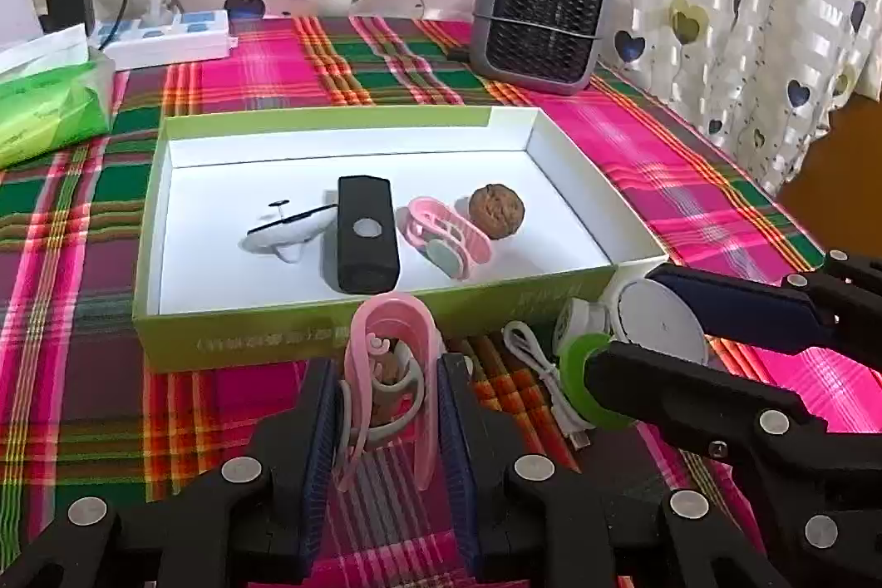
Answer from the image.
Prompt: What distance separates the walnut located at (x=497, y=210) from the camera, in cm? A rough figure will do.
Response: I'd estimate 26 centimetres.

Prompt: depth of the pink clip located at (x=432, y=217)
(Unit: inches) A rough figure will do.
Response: The depth is 10 inches.

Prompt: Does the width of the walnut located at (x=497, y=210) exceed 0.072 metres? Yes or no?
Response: no

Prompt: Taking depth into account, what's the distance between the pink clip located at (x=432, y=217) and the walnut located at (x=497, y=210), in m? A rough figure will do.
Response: ~0.04 metres

